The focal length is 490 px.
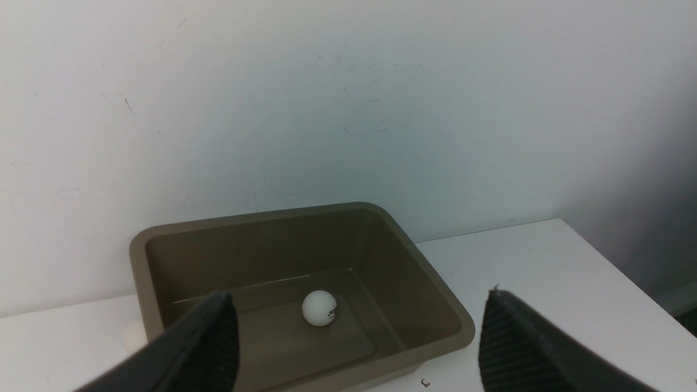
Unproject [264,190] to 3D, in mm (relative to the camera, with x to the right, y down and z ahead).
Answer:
(-97, -13, 550)

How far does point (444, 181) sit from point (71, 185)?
45.6 cm

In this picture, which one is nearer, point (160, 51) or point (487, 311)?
point (487, 311)

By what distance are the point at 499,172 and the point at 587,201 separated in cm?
30.5

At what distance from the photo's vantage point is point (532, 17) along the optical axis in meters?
0.568

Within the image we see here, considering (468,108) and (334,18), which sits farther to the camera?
(468,108)

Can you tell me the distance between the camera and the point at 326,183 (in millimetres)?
589

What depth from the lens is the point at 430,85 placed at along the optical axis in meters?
0.565

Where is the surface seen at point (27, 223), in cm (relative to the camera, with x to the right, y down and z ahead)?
(-29.1, 1.9, 44.5)

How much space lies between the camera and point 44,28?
0.354m

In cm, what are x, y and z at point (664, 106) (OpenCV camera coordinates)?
(53.4, -16.3, 84.2)

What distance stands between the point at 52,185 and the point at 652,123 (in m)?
0.907

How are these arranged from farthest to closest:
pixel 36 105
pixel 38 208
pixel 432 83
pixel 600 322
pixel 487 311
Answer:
pixel 600 322 → pixel 432 83 → pixel 38 208 → pixel 36 105 → pixel 487 311

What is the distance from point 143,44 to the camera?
1.290 feet

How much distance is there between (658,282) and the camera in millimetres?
1527

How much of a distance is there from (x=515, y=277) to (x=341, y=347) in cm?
32.0

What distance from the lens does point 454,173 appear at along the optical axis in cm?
69.2

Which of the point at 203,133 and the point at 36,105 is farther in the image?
the point at 203,133

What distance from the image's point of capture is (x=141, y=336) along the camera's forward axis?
46.6 cm

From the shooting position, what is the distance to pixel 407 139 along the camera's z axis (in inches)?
23.76

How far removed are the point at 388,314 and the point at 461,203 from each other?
23.1cm

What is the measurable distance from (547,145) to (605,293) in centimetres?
24.7

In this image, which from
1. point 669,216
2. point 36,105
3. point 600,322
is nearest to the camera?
point 36,105
